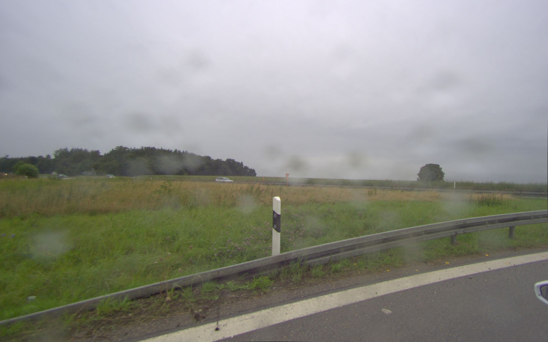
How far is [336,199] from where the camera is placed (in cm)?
1215

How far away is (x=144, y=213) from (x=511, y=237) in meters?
9.54

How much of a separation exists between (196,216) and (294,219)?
2.80 metres

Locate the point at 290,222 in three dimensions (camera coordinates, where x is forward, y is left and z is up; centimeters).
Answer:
(673, -35, -113)

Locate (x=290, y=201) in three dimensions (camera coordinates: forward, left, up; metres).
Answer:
(12.21, -0.63, -1.20)

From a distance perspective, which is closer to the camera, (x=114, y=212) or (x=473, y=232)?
(x=473, y=232)

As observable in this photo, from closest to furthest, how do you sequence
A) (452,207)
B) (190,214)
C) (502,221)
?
1. (502,221)
2. (190,214)
3. (452,207)

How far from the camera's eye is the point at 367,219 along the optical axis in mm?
7532

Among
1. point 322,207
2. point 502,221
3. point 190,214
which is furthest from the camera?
point 322,207

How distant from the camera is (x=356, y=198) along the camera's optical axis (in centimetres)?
1295

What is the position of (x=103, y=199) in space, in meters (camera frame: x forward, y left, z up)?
(10.69, 6.55, -0.96)

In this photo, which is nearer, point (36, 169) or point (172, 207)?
point (172, 207)

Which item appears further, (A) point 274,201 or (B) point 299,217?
(A) point 274,201

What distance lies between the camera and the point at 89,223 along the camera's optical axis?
6.40m

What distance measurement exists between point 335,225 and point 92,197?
9.72 m

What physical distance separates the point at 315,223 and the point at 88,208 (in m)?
7.22

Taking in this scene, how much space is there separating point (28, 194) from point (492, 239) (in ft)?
46.3

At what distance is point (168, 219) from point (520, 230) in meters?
9.26

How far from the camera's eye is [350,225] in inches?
279

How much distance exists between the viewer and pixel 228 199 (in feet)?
40.0

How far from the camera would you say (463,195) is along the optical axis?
16.2 metres

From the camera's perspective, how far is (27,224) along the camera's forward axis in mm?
6560

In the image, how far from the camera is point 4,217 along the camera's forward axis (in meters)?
7.60
